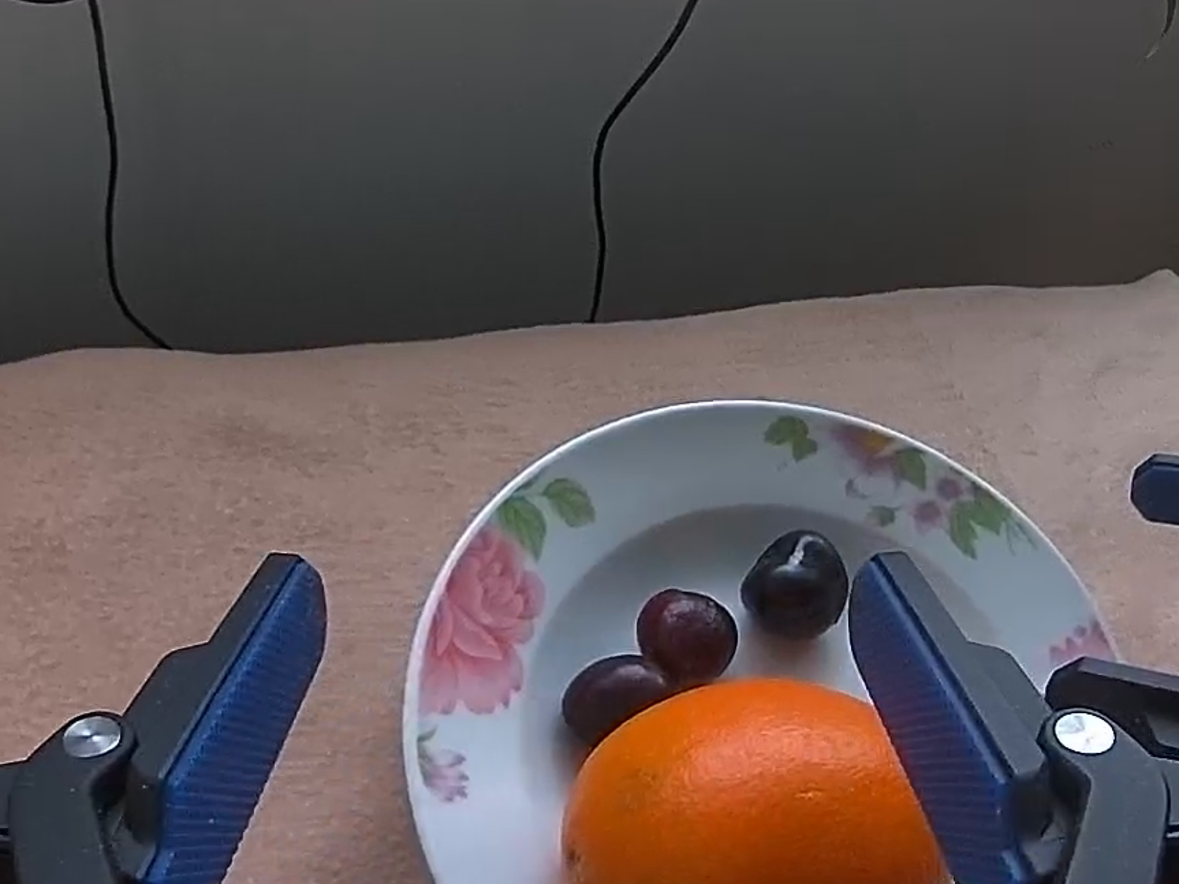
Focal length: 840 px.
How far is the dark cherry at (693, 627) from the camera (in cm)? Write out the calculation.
Real size ≈ 2.0 cm
Edge pixels: (656, 664), (719, 603)
Size in pixels = sqrt((719 - 656)^2 + (664 - 603)^2) = 88 px
Depth = focal length * real size / size in pixels = 840 * 2.0 / 88 = 19.1 cm
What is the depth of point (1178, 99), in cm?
52.0
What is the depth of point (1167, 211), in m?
0.61
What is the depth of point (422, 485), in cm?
22.9
